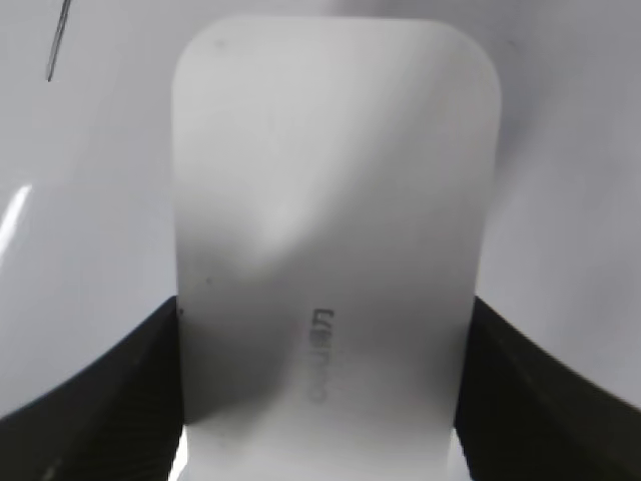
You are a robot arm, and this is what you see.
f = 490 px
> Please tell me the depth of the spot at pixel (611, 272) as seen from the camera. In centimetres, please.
21.1 centimetres
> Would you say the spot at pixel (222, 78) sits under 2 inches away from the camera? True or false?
false
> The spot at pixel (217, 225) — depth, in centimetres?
10.1 centimetres
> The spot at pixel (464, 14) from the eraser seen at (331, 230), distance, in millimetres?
147 millimetres
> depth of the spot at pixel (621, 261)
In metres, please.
0.210 metres
